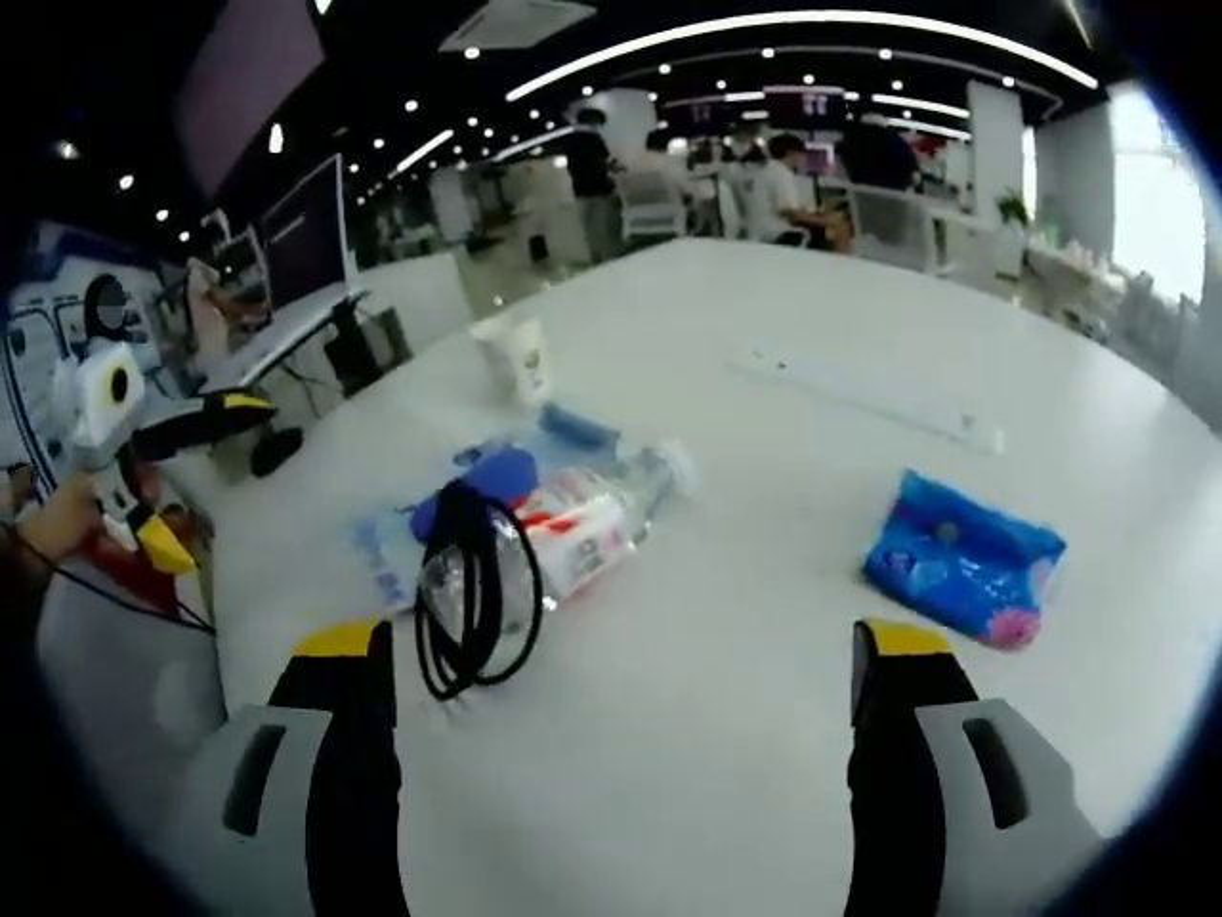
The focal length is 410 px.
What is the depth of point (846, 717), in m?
0.14
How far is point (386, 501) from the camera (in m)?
0.31
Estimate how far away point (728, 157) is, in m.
2.48
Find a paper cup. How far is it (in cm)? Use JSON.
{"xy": [510, 344], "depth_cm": 35.5}
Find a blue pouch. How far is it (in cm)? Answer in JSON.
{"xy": [936, 562], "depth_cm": 16.8}
